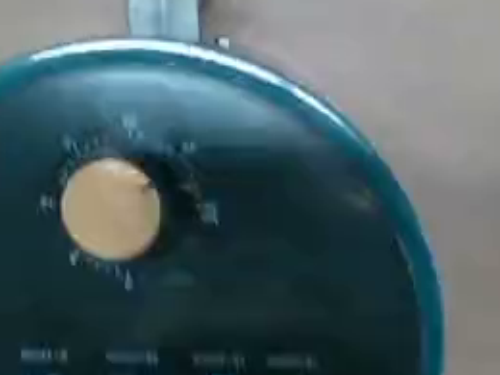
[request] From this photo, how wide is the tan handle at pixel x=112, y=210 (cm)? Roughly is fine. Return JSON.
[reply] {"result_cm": 3}
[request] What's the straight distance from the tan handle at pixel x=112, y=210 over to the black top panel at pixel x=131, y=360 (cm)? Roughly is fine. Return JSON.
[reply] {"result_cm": 6}
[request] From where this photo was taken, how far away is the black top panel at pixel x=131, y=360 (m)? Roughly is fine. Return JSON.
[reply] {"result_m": 0.25}
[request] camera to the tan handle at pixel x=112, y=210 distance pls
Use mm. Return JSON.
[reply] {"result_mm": 223}
